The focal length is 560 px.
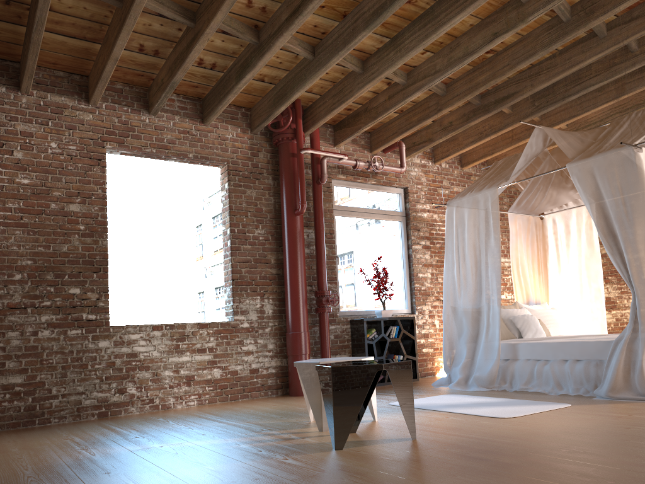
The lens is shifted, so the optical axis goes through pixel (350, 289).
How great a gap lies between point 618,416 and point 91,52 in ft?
17.7

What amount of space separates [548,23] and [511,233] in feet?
8.45

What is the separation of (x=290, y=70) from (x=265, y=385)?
3.43m

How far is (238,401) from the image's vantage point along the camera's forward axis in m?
6.13

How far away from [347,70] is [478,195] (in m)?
1.93

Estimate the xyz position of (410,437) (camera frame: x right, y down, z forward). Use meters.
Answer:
(0.39, 0.93, 3.50)

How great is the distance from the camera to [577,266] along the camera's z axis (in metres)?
6.99

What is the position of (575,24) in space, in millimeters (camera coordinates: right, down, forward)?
(2028, -2399, 5029)

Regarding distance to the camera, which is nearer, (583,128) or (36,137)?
(36,137)

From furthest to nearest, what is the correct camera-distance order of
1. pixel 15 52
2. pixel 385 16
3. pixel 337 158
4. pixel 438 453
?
pixel 337 158 → pixel 15 52 → pixel 385 16 → pixel 438 453

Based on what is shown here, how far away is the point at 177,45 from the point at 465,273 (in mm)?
3668

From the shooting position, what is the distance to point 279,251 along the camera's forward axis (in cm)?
660

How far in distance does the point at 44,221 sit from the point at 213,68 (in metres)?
2.21

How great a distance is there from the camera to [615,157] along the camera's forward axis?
15.6ft

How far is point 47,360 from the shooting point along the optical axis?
511cm

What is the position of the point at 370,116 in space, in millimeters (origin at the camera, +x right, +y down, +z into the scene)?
(234, -2054, 6569)

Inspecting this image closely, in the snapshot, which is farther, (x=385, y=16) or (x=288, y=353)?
(x=288, y=353)

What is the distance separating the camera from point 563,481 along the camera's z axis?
7.70 ft

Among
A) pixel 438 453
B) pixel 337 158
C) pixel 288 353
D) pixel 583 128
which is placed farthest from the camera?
pixel 583 128

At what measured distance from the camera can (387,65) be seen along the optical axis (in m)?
5.38

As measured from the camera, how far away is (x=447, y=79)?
6.24m

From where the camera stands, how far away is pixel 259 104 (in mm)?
6351
